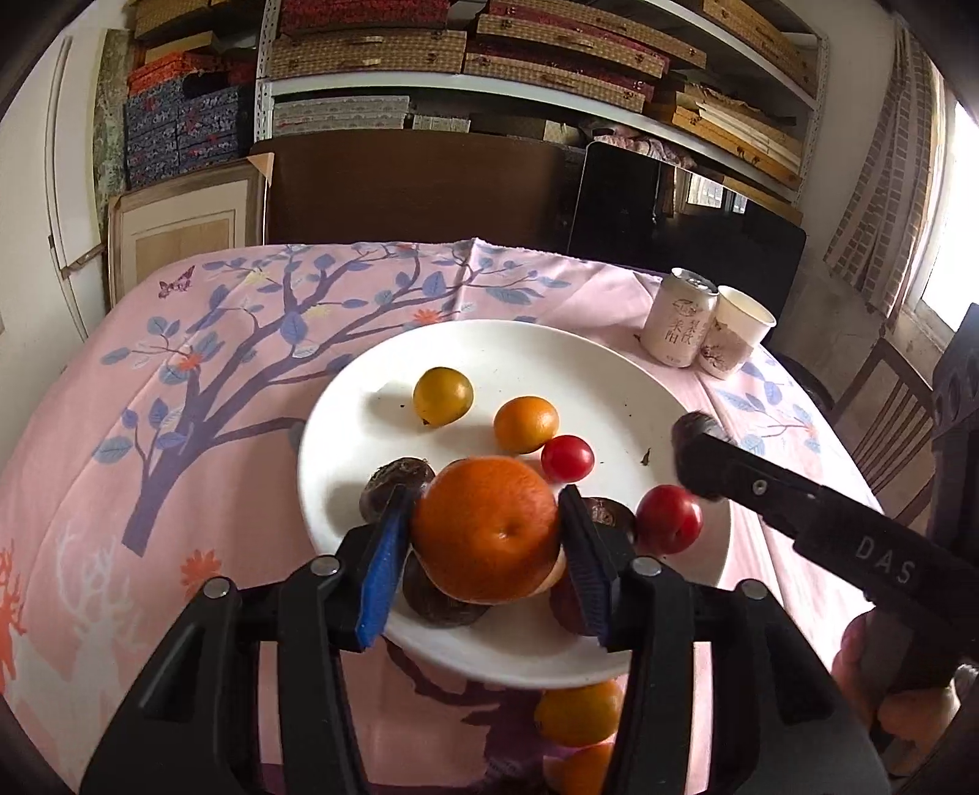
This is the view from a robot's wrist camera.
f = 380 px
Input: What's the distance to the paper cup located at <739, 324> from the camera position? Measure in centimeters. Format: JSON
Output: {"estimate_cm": 30.1}
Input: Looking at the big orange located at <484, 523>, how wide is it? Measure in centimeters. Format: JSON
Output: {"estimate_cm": 4.2}
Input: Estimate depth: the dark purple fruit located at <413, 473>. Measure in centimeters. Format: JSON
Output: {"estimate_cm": 16.9}
